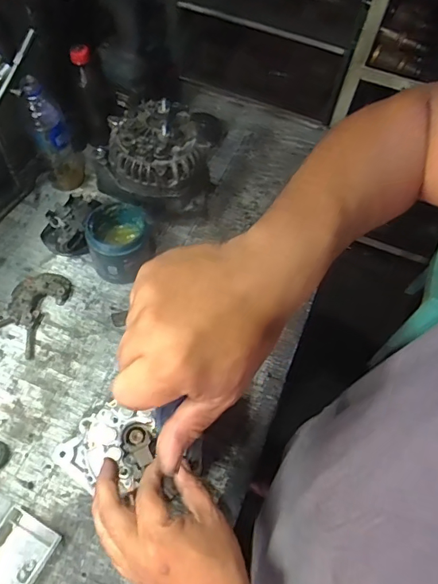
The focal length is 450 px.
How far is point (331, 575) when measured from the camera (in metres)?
0.340

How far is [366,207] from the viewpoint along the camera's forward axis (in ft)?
1.111

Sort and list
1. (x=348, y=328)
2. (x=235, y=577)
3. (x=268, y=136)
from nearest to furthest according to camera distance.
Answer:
(x=235, y=577) < (x=268, y=136) < (x=348, y=328)

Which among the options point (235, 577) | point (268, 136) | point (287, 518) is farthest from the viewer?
point (268, 136)

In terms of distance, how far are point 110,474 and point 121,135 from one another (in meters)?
0.484

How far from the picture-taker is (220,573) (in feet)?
1.242

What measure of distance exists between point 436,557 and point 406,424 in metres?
0.080

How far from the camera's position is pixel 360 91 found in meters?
1.325

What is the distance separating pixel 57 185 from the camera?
80.8 cm

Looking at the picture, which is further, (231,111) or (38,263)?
(231,111)

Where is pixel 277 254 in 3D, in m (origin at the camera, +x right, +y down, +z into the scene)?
(0.038, -0.025, 0.293)

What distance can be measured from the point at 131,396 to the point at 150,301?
58 millimetres

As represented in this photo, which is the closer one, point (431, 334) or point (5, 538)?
point (431, 334)

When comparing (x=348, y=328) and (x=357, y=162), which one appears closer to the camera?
(x=357, y=162)

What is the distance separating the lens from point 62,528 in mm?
559

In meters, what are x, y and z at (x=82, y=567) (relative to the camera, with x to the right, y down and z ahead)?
(-0.161, 0.324, 0.538)

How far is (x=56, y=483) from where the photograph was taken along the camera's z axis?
22.95 inches

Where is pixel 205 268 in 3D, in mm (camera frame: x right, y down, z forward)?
(-8, -15, 284)

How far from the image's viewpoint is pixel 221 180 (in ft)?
2.857

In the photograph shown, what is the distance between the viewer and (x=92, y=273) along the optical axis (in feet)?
2.420

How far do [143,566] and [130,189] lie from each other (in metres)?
0.513

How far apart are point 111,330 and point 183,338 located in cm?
46.3

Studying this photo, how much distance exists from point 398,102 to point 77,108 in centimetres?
63.0
